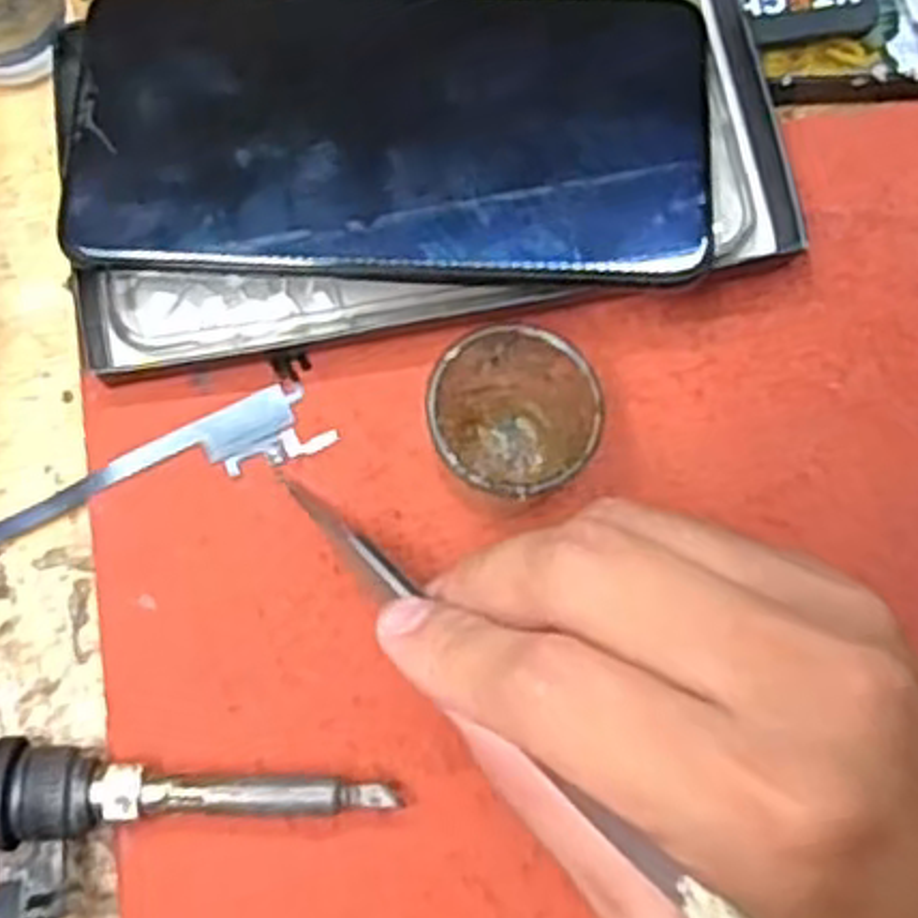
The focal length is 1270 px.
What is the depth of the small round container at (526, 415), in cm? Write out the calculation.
Endpoints: (425, 413), (606, 413)
Actual size ≈ 4.1 cm
Size in pixels = 606 - 425 = 181 px
Depth = focal length · actual size / size in pixels = 1270 · 4.1 / 181 = 28.8 cm
